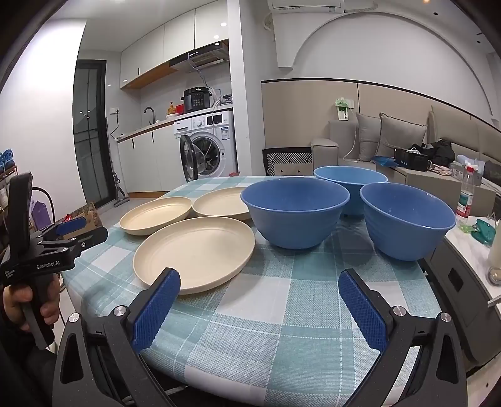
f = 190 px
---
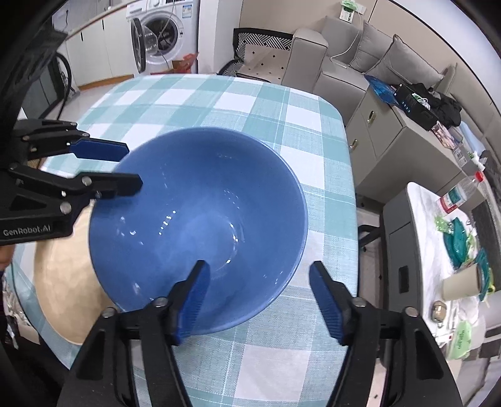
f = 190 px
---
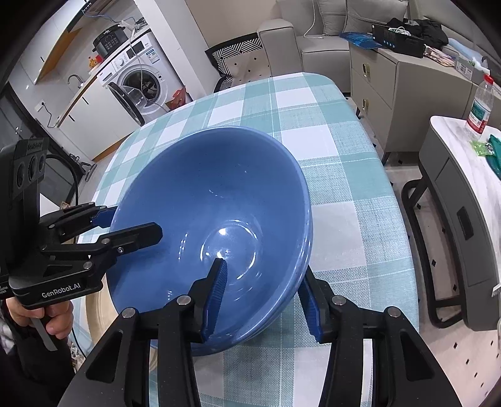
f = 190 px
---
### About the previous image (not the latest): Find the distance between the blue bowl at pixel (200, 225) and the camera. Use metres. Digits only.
0.189

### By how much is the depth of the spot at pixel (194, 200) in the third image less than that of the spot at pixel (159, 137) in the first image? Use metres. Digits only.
1.592

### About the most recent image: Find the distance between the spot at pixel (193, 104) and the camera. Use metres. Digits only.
0.449

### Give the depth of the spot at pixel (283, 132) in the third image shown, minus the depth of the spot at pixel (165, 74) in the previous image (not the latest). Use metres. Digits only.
-0.661

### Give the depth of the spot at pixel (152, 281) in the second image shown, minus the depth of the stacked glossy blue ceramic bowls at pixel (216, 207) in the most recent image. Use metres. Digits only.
-0.044

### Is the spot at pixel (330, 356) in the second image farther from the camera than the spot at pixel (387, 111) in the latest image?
no

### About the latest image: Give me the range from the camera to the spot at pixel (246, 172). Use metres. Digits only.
0.158

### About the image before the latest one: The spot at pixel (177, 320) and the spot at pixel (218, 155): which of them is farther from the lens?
spot at pixel (218, 155)

